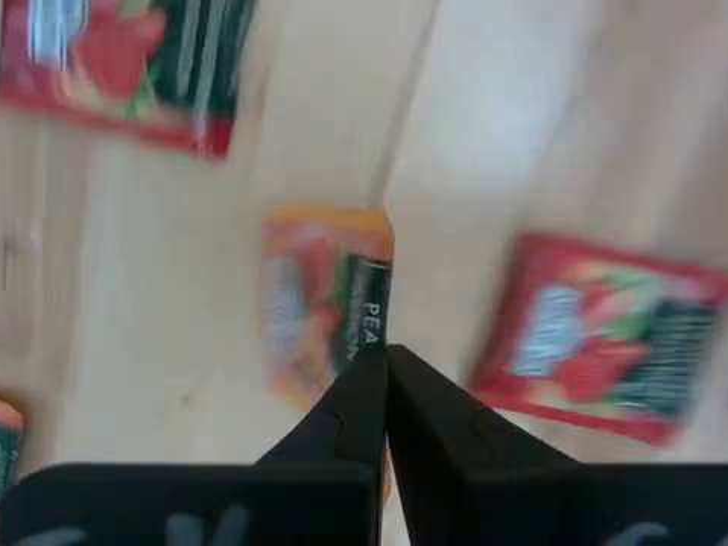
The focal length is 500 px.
Hey, how wide's the red strawberry sachet at 610,315? Round it. Write numbers in words.
Three inches.
